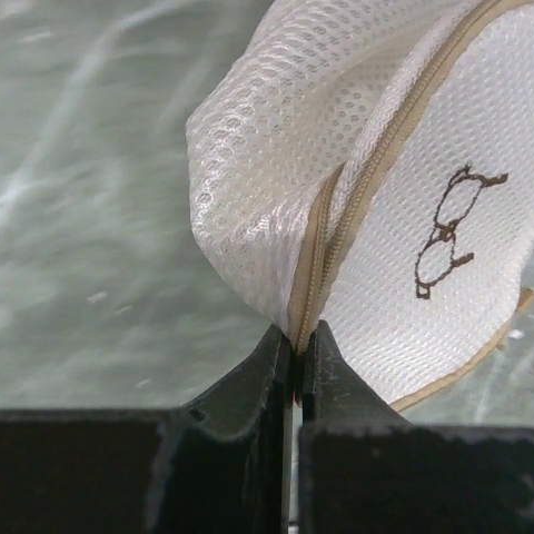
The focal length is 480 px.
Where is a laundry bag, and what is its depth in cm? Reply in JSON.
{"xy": [379, 128], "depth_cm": 12.3}
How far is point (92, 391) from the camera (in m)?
0.201
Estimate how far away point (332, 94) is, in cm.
13.3
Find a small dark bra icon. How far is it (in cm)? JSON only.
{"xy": [468, 184], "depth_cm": 16.7}
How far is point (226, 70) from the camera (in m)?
0.180
